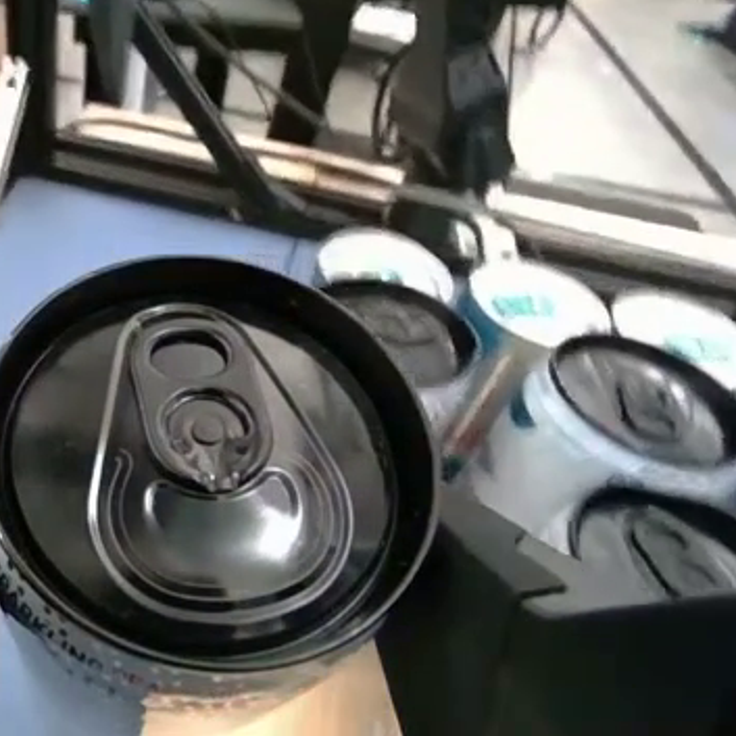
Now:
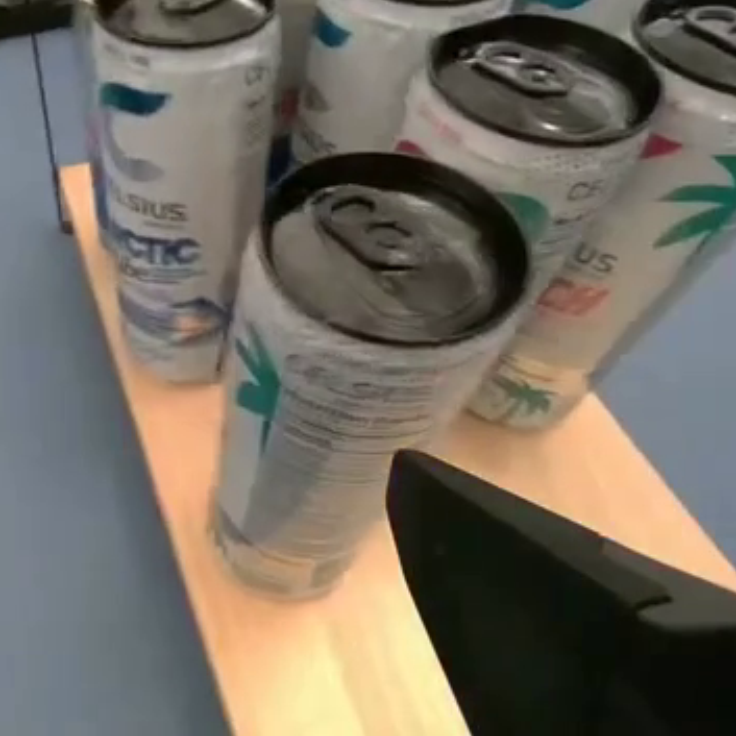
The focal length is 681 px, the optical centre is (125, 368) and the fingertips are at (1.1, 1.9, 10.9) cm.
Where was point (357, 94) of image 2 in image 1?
[522, 484]
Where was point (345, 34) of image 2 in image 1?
[531, 423]
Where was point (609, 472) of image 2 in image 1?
out of view
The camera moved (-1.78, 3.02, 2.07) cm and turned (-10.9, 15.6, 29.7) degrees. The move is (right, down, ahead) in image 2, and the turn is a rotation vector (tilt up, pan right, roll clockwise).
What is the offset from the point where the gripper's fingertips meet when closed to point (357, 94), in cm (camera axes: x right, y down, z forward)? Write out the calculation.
Match in image 1: (522, 484)
Lens distortion: small
Corrected for the turn = (522, 484) rotated by (10.9, -15.6, -29.7) degrees = (286, 207)
Shift in y = 207 - 94 = 113 px
Pixels from centre = 207 - 368 = -161 px
Depth = (focal length · move down - pixels from centre · move ahead) / shift = (681 · 3.02 - (-161) · 2.07) / 113 = (2056.62 - (-333.27)) / 113 = 2389.89 / 113 = 21.1 cm
Right of the camera = (x - centre x) · depth / focal length = (357 - 125) · 21.1 / 681 = 7.2 cm
Down from the camera = (y - centre y) · depth / focal length = (94 - 368) · 21.1 / 681 = -8.5 cm
Offset = (right, down, depth) - fingertips = (7.2, -8.5, 21.1) - (1.1, 1.9, 10.9) = (6.1, -10.4, 10.2) cm
Would the fingertips close on that exact spot? no
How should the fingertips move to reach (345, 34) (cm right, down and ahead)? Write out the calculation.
Match in image 1: (531, 423)
Lens distortion: small
Corrected for the turn = (531, 423) rotated by (10.9, -15.6, -29.7) degrees = (269, 152)
Shift in y = 152 - 34 = 118 px
Pixels from centre = 152 - 368 = -216 px
Depth = (focal length · move down - pixels from centre · move ahead) / shift = (681 · 3.02 - (-216) · 2.07) / 118 = (2056.62 - (-447.12)) / 118 = 2503.74 / 118 = 21.2 cm
Right of the camera ≈ 6.9 cm
Down from the camera ≈ -10.6 cm
Offset = (right, down, depth) - fingertips = (6.9, -10.6, 21.2) - (1.1, 1.9, 10.9) = (5.8, -12.5, 10.3) cm
Would the fingertips close on that exact spot? no
